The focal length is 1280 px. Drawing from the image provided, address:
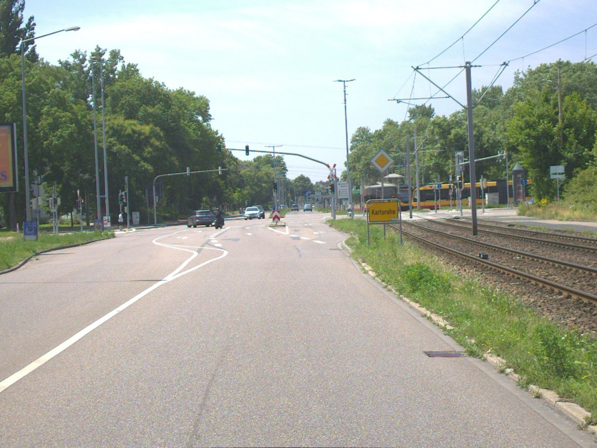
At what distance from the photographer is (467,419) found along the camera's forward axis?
938 cm

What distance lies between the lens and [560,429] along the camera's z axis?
29.7 ft

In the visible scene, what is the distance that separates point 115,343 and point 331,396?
15.2 ft

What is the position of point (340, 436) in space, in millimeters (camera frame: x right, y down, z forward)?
(291, 1459, 8827)

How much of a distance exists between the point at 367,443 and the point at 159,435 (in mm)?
1418

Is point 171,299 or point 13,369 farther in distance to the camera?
point 171,299

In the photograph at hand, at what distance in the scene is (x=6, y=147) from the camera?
52.3 metres

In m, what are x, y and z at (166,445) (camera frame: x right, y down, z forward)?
(-0.86, 1.45, 8.39)

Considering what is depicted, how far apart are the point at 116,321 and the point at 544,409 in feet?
27.9

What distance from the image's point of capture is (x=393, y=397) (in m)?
10.5

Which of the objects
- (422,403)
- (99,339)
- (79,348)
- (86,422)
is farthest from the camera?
(99,339)

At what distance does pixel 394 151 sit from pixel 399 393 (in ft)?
102

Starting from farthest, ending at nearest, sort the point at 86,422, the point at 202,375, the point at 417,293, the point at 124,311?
the point at 417,293 > the point at 124,311 > the point at 202,375 > the point at 86,422

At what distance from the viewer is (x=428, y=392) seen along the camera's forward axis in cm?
1074

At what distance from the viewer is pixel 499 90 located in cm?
5427

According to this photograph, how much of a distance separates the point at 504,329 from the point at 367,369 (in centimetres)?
316

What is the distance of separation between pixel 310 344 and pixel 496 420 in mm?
5344

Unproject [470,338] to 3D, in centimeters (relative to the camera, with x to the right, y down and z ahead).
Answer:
(196, 129, 1462)

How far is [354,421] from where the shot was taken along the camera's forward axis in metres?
9.41

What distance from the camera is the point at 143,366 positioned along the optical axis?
12.5 m

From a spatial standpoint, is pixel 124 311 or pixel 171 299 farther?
pixel 171 299

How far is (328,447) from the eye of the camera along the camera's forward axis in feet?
27.4

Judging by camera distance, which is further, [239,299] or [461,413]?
[239,299]
